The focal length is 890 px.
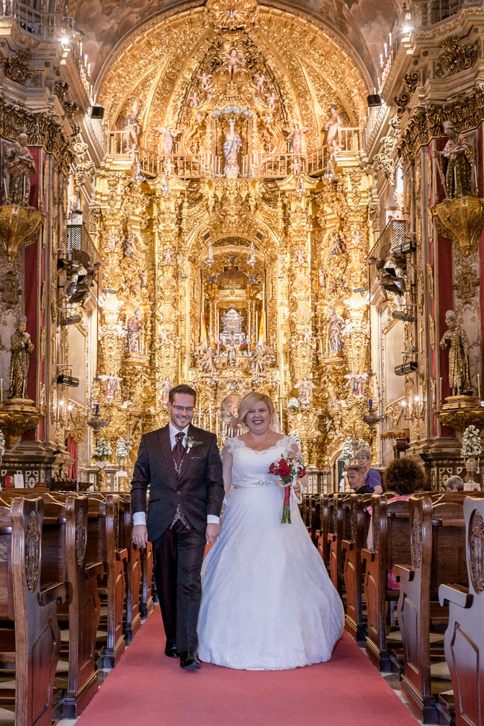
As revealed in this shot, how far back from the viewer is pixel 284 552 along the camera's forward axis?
571cm

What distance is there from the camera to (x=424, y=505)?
4.18 metres

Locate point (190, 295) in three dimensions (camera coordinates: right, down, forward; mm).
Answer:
(-1391, -1793, 23897)

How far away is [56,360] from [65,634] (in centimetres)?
944

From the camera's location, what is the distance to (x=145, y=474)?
223 inches

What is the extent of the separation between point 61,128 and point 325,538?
9.44 meters

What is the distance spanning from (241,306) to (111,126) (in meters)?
5.92

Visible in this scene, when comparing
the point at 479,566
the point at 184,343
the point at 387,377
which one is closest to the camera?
the point at 479,566

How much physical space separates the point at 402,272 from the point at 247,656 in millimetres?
11223

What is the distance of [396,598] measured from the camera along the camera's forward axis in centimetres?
562

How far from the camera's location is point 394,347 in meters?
18.7

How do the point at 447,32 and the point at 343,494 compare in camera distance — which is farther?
the point at 447,32

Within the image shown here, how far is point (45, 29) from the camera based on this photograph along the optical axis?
50.2 feet

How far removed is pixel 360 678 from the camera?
5.10 meters

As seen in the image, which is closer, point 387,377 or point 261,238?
point 387,377

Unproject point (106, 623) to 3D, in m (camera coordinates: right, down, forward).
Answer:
(-1.03, 1.99, 6.61)

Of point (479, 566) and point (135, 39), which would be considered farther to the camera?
point (135, 39)

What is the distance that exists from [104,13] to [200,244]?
673 centimetres

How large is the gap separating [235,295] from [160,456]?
19.4m

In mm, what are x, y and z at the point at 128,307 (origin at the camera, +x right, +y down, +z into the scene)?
(-2916, -1405, 22752)

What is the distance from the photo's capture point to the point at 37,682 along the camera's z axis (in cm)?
347

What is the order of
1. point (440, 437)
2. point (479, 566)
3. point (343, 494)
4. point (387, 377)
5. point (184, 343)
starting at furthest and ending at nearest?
1. point (184, 343)
2. point (387, 377)
3. point (440, 437)
4. point (343, 494)
5. point (479, 566)

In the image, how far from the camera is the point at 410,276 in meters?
15.5
